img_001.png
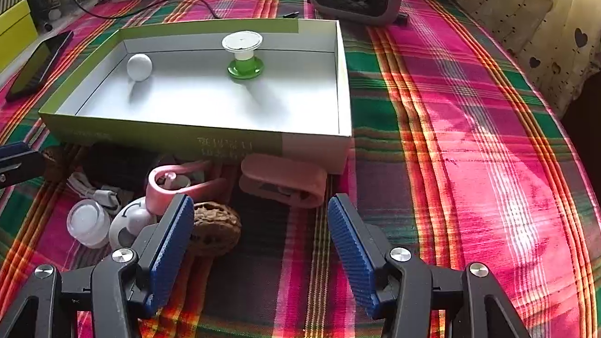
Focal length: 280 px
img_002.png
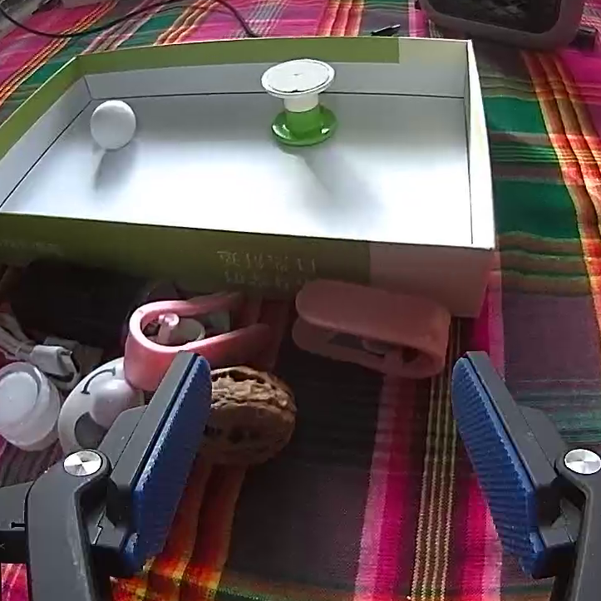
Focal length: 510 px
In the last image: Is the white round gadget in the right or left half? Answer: Left
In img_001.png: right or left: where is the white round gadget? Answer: Left
